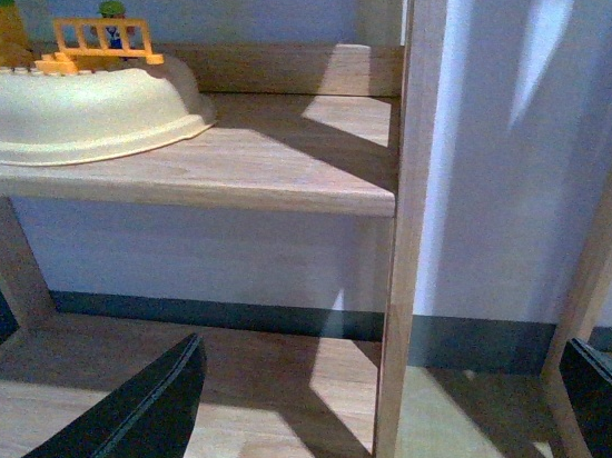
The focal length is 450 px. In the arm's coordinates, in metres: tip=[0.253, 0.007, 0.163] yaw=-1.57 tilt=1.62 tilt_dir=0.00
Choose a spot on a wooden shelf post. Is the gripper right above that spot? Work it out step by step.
Wooden shelf post: pixel (403, 244)
Where the gripper would land: below the image
Gap right in the image ≈ 0.033 m
Gap up in the image ≈ 0.180 m
Image right, in the arm's axes = (cos(yaw), sin(yaw)) = (cos(-1.57), sin(-1.57)) = (0.001, -1.000)
Image up, in the arm's axes = (-sin(yaw), cos(yaw)) = (1.000, 0.001)
Move = gap right × image right + gap up × image up = 0.033 × (0.001, -1.000) + 0.180 × (1.000, 0.001) = (0.180, -0.033) m
Target = tip + move = (0.253, 0.007) + (0.180, -0.033) = (0.433, -0.026) m
Distance to move = √(0.180² + (-0.033)²) = 0.183 m
Lined up (within 0.02 m)? 0.183 ≥ 0.02, so no
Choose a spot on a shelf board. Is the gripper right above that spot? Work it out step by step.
Shelf board: pixel (275, 155)
Where the gripper would land: below the image
Gap right in the image ≈ -0.058 m
Gap up in the image ≈ 0.255 m
Image right, in the arm's axes = (cos(yaw), sin(yaw)) = (cos(-1.57), sin(-1.57)) = (0.001, -1.000)
Image up, in the arm's axes = (-sin(yaw), cos(yaw)) = (1.000, 0.001)
Move = gap right × image right + gap up × image up = -0.058 × (0.001, -1.000) + 0.255 × (1.000, 0.001) = (0.255, 0.058) m
Target = tip + move = (0.253, 0.007) + (0.255, 0.058) = (0.508, 0.065) m
Distance to move = √(0.255² + 0.058²) = 0.262 m
Lined up (within 0.02 m)? 0.262 ≥ 0.02, so no
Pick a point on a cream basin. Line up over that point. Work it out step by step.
Cream basin: pixel (86, 110)
Where the gripper would land: below the image
Gap right in the image ≈ -0.185 m
Gap up in the image ≈ 0.237 m
Image right, in the arm's axes = (cos(yaw), sin(yaw)) = (cos(-1.57), sin(-1.57)) = (0.001, -1.000)
Image up, in the arm's axes = (-sin(yaw), cos(yaw)) = (1.000, 0.001)
Move = gap right × image right + gap up × image up = -0.185 × (0.001, -1.000) + 0.237 × (1.000, 0.001) = (0.237, 0.185) m
Target = tip + move = (0.253, 0.007) + (0.237, 0.185) = (0.490, 0.192) m
Distance to move = √(0.237² + 0.185²) = 0.301 m
Lined up before moving (within 0.02 m)? 0.301 ≥ 0.02, so no
